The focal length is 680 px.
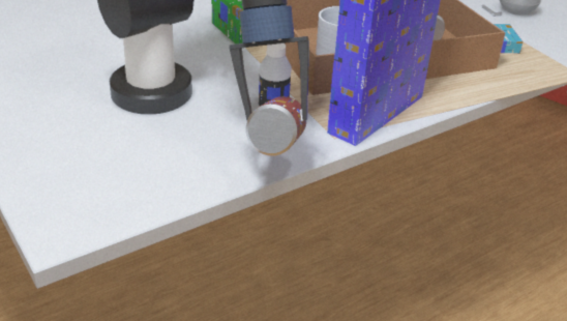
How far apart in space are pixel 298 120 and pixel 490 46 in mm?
558

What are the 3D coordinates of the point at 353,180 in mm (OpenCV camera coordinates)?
(220, 63, 2164)

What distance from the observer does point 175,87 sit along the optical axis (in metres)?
1.129

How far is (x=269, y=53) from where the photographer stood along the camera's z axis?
3.522 ft

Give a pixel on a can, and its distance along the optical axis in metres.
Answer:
[275, 125], 0.861 metres

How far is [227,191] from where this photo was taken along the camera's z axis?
3.171 feet

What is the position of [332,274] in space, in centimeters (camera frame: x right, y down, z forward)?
(13.0, 30.2, 182.0)

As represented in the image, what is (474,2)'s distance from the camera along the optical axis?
5.199 ft

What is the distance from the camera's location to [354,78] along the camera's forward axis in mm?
1013

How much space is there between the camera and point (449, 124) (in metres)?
1.171

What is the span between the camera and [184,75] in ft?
3.823

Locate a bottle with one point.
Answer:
[274,75]

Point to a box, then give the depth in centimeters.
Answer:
(385, 31), 99.5 centimeters

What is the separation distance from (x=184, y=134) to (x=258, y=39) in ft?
0.875

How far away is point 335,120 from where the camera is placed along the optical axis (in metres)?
1.074
